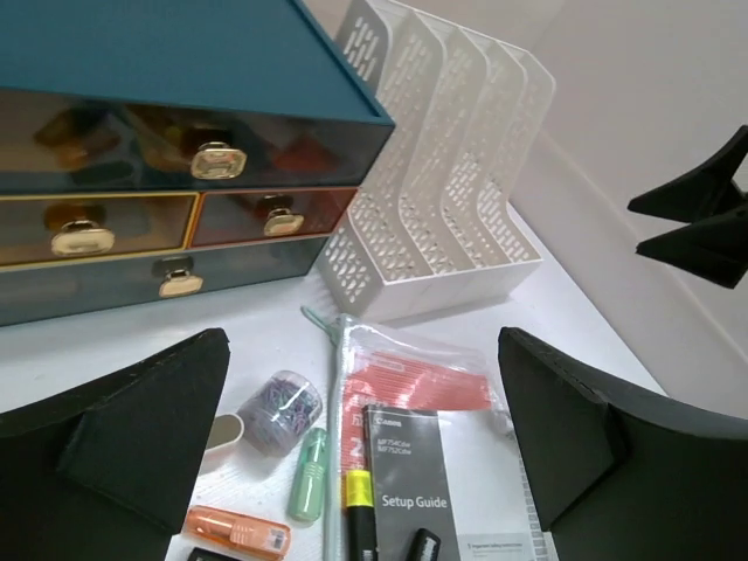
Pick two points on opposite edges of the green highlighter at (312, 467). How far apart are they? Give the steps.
True span ≈ 8.3 cm
Endpoints: (303, 520), (320, 429)
Span in the image = √((320 - 303)² + (520 - 429)²) = 93 px
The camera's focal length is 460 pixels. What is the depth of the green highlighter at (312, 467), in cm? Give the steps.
Depth = focal length × true span / span in the image = 460 × 8.3 / 93 = 41.1 cm
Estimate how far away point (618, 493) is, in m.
0.074
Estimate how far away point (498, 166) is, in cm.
72.6
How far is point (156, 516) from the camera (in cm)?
10.1
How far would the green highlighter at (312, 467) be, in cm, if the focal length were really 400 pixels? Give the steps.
Depth = focal length × true span / span in the image = 400 × 8.3 / 93 = 35.7 cm
